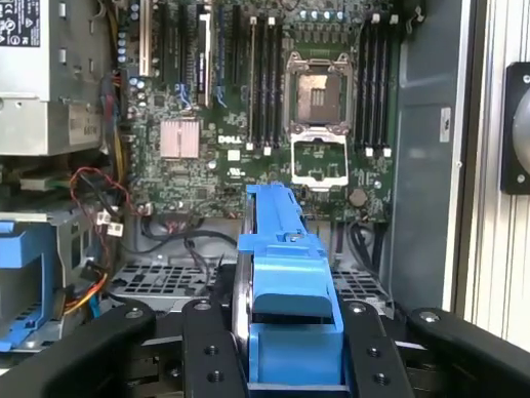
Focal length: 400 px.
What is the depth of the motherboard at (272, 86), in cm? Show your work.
Physical size ~ 31.2 cm
Endpoints: (122, 83), (396, 89)
Size in the image = sqrt((396 - 122)**2 + (89 - 83)**2) = 274 px
Depth = focal length * physical size / size in the image = 400 * 31.2 / 274 = 45.5 cm
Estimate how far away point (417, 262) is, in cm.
39.0
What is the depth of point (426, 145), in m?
0.385
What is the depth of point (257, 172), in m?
0.468
